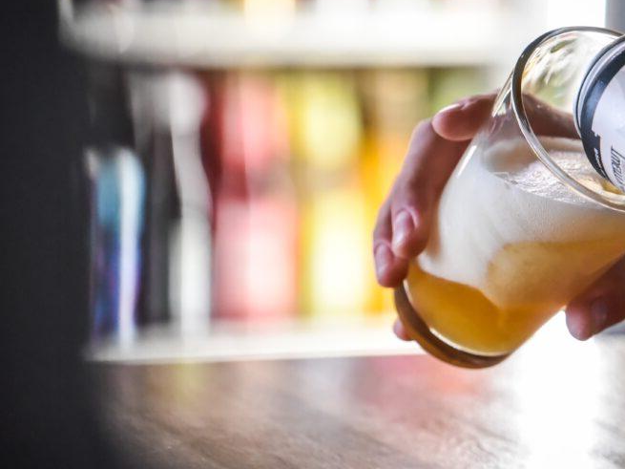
Query: distance camera the clear drinking glass at (x=518, y=216)
[millimetres]
Result: About 564 millimetres
Query: Camera distance of pixel (x=495, y=297)? [millimetres]
Result: About 590 millimetres
Query: Estimate how far from the lens pixel (x=21, y=267) is. [millimetres]
Result: About 404 millimetres
Query: What's the depth of pixel (x=8, y=8) in this frame? [millimetres]
Result: About 396 millimetres
Query: Has pixel (x=30, y=127) got more than 300 millimetres of space between it and the camera? Answer yes or no.
Result: Yes
